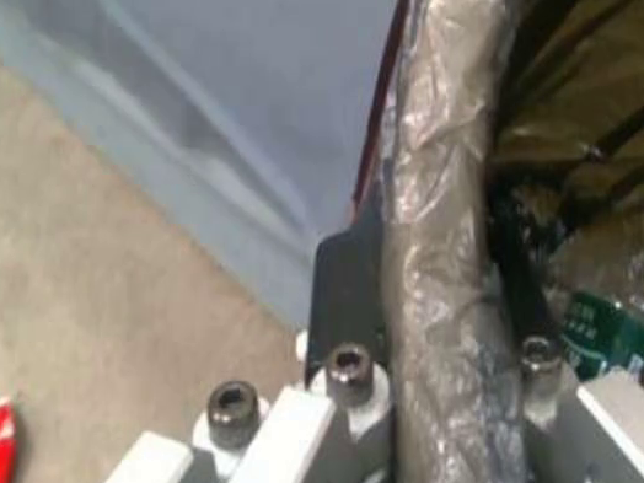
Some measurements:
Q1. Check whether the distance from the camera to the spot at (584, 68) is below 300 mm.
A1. yes

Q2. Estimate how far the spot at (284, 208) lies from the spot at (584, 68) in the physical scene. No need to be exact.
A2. 182 mm

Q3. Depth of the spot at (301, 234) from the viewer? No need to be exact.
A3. 331 mm

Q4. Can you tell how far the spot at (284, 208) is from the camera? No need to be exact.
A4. 335 mm

